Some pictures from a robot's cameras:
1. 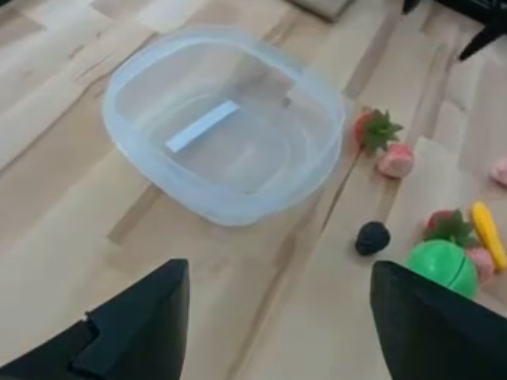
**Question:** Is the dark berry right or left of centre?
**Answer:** Right

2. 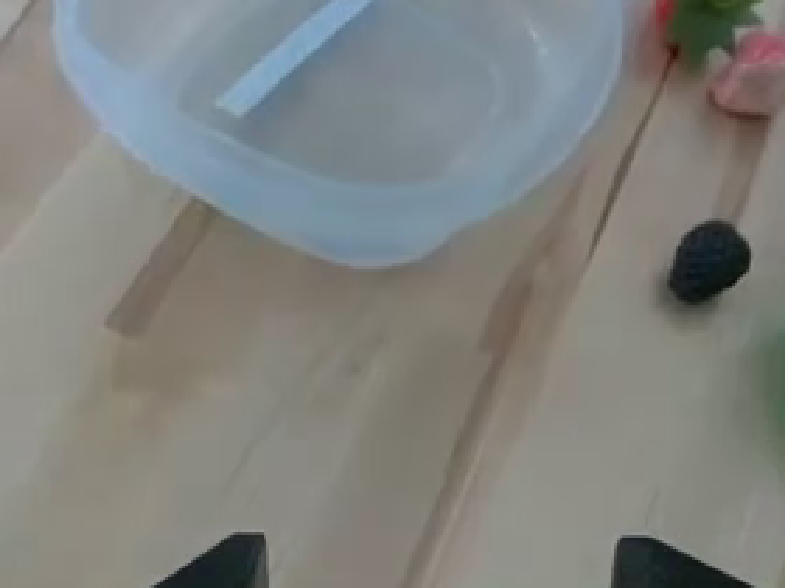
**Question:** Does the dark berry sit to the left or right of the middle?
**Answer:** Right

